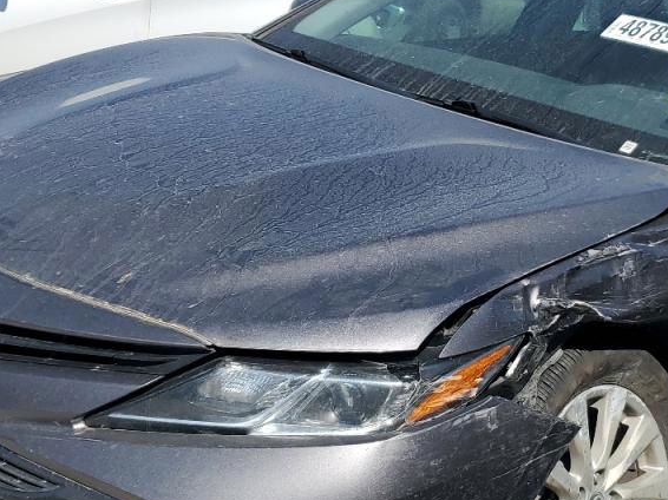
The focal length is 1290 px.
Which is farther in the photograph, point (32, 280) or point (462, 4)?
point (462, 4)

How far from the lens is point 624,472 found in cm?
275

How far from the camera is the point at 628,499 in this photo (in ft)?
9.08

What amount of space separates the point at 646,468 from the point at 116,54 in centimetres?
190

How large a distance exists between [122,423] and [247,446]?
8.4 inches

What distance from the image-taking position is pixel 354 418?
7.22 feet

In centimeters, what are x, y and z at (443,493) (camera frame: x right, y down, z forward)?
(19, 43, 224)

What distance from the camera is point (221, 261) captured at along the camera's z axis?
238 centimetres

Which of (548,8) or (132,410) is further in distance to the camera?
(548,8)

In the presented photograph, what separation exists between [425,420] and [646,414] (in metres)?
0.71

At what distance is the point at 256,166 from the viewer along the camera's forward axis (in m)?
2.75

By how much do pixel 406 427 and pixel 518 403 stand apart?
0.25m

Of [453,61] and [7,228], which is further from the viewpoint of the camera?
[453,61]

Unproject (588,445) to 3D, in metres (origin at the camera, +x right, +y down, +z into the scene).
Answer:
(0.52, 0.40, 2.62)

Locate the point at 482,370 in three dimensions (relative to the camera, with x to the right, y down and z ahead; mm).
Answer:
(265, 217, 2298)

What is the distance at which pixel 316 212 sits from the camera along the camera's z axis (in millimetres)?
2539

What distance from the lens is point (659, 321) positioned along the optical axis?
2.61m

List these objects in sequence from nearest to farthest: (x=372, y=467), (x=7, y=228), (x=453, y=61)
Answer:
1. (x=372, y=467)
2. (x=7, y=228)
3. (x=453, y=61)

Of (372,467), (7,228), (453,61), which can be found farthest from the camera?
(453,61)

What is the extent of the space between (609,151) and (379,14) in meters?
1.11

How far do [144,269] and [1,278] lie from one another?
0.26 metres

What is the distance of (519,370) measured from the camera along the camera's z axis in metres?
2.35

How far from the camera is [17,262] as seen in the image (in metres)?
2.44
